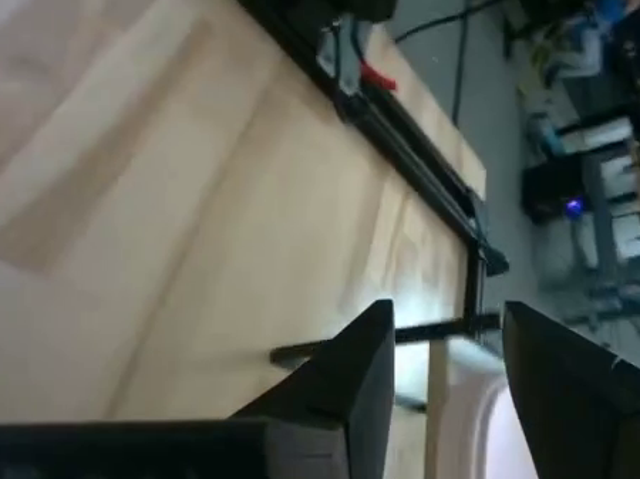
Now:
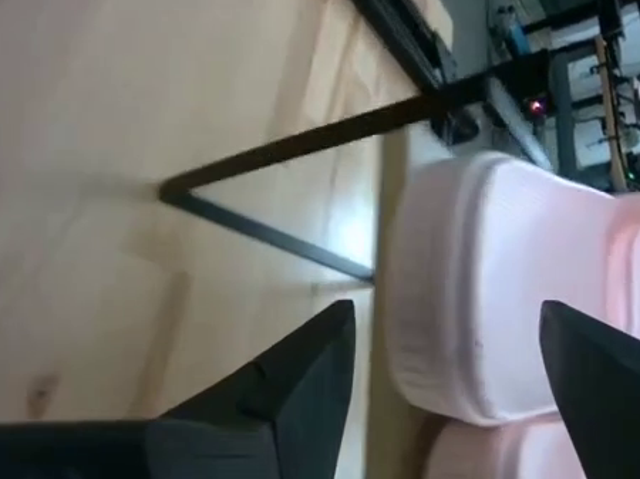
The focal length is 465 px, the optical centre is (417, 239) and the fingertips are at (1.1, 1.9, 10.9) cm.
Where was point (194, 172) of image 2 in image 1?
[295, 346]
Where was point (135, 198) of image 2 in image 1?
[254, 361]
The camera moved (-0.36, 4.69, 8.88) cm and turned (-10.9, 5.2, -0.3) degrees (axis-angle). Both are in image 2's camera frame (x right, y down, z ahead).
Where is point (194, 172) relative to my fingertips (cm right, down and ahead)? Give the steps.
Same point in image 1: (295, 346)
Lens distortion: small
Corrected for the turn = (295, 346) rotated by (10.9, -5.2, 0.3) degrees = (252, 257)
Parallax in y = 257 - 172 = 85 px
Pixels from centre = 257 - 239 = 18 px
Depth = (focal length * move down - pixels from centre * move ahead) / parallax = (465 * 4.69 - 18 * 8.88) / 85 = (2180.85 - 159.84) / 85 = 2021.01 / 85 = 23.8 cm
Right of the camera = (x - centre x) * depth / focal length = (194 - 417) * 23.8 / 465 = -11.4 cm
Down from the camera = (y - centre y) * depth / focal length = (172 - 239) * 23.8 / 465 = -3.4 cm
From the fingertips = (right, down, depth) - fingertips = (-11.4, -3.4, 23.8) - (1.1, 1.9, 10.9) = (-12.5, -5.3, 12.9) cm
Would closing now pinch that exact spot? no
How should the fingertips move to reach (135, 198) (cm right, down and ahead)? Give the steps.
Same point in image 1: (254, 361)
Lens distortion: small
Corrected for the turn = (254, 361) rotated by (10.9, -5.2, 0.3) degrees = (210, 272)
Parallax in x = 210 - 135 = 75 px
Pixels from centre = 210 - 417 = -207 px
Depth = (focal length * move right - pixels from centre * move ahead) / parallax = (465 * (-0.36) - (-207) * 8.88) / 75 = (-167.4 - (-1838.16)) / 75 = 1670.76 / 75 = 22.3 cm
Right of the camera: about -13.7 cm
Down from the camera: about -2.0 cm
From the fingertips = (right, down, depth) - fingertips = (-13.7, -2.0, 22.3) - (1.1, 1.9, 10.9) = (-14.8, -3.9, 11.4) cm
Would closing now pinch that exact spot? no
